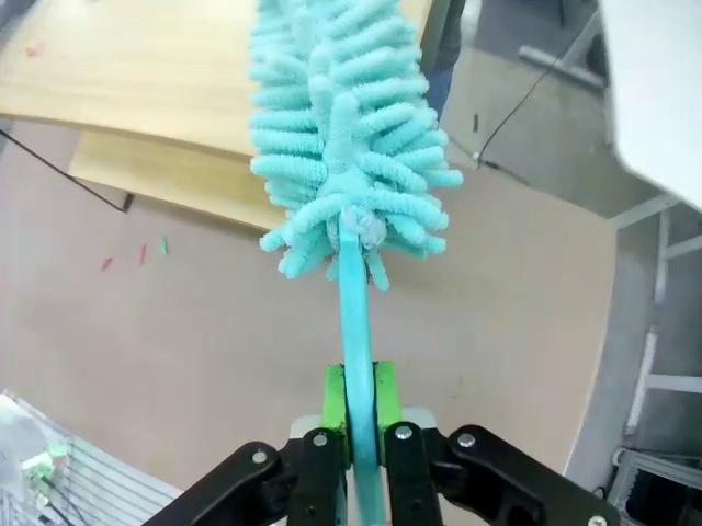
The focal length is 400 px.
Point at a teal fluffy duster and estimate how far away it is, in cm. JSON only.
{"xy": [349, 141], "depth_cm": 13.3}
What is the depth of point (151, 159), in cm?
38.6
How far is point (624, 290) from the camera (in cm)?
124.5
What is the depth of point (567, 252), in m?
0.510
